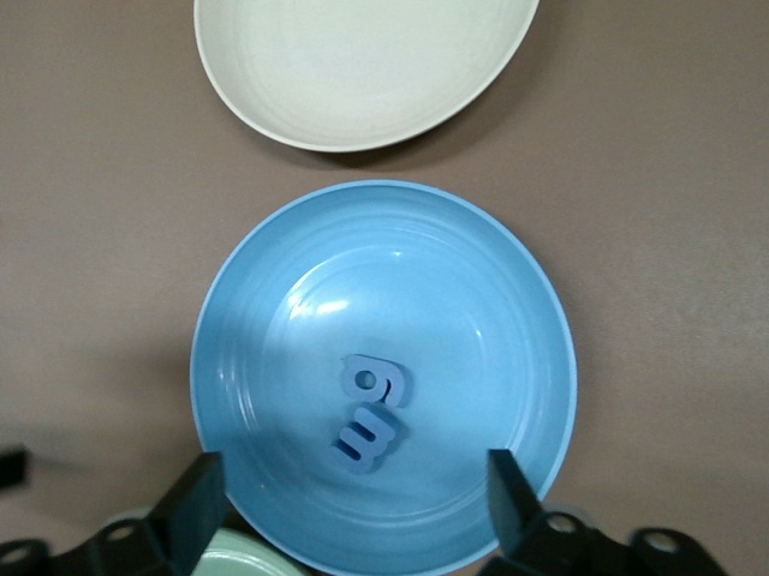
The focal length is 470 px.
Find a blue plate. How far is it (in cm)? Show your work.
Position in the image: (391, 270)
Edge pixels: (191, 377), (576, 377)
Size in the image = 576 - 191 = 385 px
Real size: about 19.9 cm
Distance from the camera = focal length * real size / size in the image = 470 * 19.9 / 385 = 24.3 cm
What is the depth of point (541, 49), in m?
0.25
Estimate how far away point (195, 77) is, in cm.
30.3
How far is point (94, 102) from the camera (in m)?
0.32
